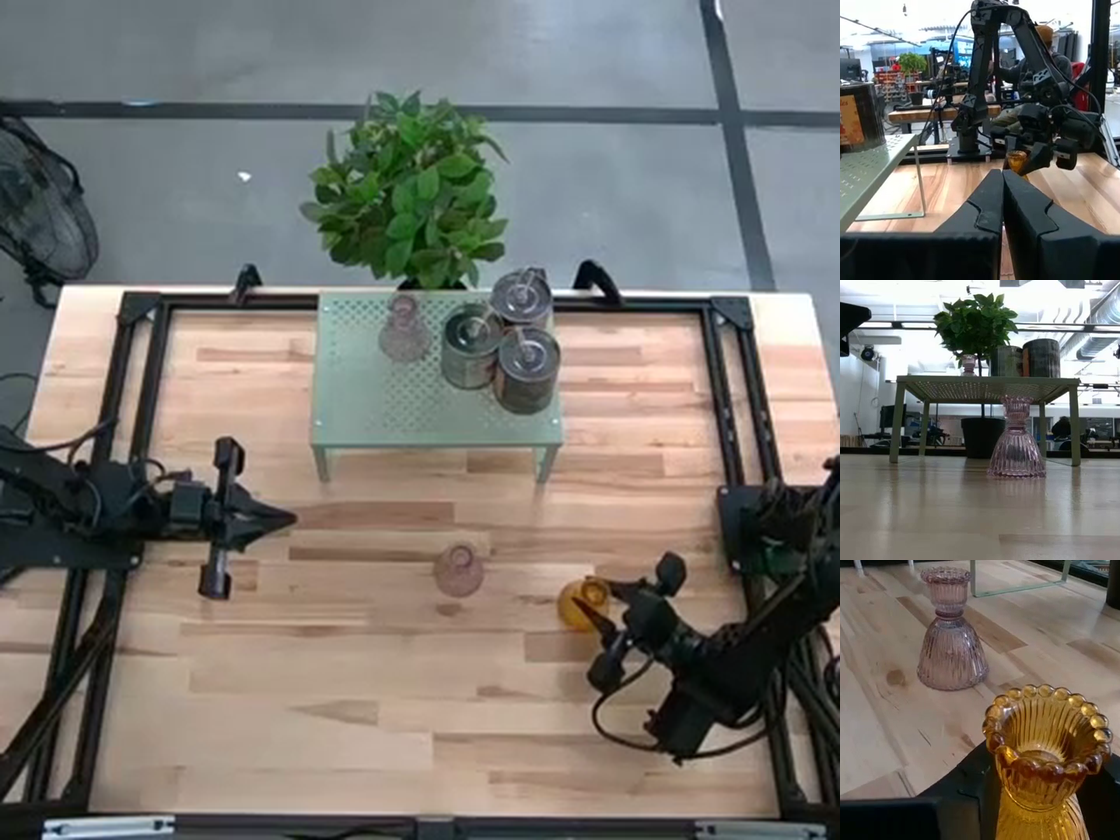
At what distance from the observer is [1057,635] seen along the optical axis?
1.078 ft

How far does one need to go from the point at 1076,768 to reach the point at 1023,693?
0.036 m

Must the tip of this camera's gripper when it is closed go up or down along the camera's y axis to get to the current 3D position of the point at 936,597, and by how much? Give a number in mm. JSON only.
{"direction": "up", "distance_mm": 100}

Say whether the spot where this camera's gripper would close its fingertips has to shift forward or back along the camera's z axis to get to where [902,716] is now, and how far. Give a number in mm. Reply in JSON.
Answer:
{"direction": "forward", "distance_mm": 105}

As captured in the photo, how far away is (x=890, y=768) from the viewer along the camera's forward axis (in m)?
0.174

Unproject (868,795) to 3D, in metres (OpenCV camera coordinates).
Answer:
(-0.065, 0.057, 0.159)

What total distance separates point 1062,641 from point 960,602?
159 mm

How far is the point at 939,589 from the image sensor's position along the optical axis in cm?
19.9

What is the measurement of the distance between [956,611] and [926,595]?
25.6cm

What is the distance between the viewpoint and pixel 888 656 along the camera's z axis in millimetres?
286

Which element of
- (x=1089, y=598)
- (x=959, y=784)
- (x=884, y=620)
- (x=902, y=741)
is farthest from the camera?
(x=1089, y=598)

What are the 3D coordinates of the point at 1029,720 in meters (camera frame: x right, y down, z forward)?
(0.019, 0.008, 0.097)

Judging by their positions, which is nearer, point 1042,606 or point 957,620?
point 957,620

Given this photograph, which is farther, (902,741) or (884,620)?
(884,620)

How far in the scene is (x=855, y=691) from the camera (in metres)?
0.239

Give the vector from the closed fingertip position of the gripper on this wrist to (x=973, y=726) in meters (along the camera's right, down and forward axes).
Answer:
(-0.030, 0.002, 0.094)

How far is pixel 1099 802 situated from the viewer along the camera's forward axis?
0.070m

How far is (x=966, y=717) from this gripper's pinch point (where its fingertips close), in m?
0.110

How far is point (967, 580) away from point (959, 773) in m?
0.178

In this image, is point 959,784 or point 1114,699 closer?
point 959,784

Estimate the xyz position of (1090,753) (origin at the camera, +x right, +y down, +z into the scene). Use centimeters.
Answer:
(3.4, 1.6, 7.3)

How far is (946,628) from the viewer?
0.225m

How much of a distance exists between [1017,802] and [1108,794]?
3.5cm

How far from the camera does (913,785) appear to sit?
163 millimetres

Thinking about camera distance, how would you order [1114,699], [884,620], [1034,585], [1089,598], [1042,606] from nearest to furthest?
1. [1114,699]
2. [884,620]
3. [1042,606]
4. [1089,598]
5. [1034,585]

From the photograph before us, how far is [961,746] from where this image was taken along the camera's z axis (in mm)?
186

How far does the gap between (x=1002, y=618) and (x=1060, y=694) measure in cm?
30.1
